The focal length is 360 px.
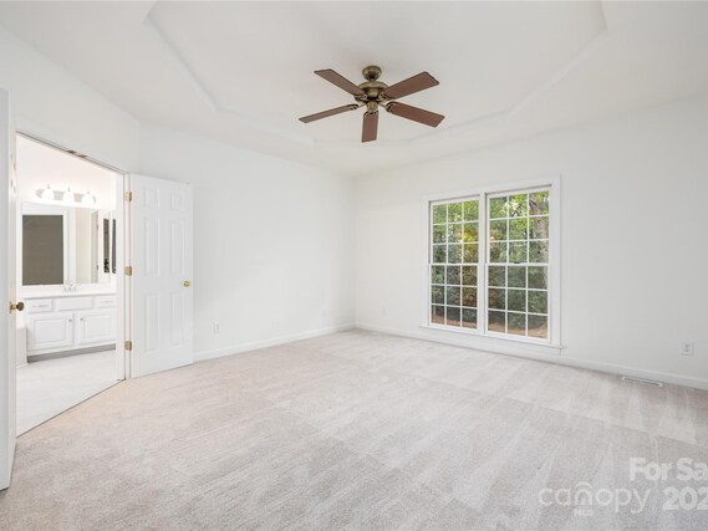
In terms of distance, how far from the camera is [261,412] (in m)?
2.96

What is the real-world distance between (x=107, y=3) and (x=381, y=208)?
4511 mm

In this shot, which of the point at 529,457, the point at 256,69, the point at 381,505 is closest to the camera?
the point at 381,505

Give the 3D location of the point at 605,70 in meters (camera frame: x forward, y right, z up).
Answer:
(2.90, 2.08, 1.61)

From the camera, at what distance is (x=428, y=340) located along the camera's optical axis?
548 centimetres

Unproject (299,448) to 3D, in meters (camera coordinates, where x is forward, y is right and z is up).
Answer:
(2.39, -0.37, -1.23)

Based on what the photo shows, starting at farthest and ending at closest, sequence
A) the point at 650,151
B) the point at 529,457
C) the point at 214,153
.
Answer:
the point at 214,153, the point at 650,151, the point at 529,457

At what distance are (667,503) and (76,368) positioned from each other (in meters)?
5.43

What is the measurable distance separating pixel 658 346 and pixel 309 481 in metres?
3.77

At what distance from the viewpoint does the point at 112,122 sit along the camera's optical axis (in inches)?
139

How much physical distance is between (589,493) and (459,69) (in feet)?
10.3

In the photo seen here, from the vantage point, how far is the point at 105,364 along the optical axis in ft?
14.3

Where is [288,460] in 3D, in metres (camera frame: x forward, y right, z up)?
(2.24, -0.41, -1.23)

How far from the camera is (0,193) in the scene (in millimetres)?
1984

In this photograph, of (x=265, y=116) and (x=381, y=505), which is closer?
(x=381, y=505)

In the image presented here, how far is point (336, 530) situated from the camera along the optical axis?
1654mm

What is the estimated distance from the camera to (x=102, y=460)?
2258mm

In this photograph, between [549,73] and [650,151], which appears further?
[650,151]

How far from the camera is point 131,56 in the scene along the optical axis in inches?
108

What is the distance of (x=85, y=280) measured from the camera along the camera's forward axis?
528cm

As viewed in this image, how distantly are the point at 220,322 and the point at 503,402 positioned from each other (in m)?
3.48

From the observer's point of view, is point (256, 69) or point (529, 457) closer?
point (529, 457)

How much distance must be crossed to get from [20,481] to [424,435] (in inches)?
96.2
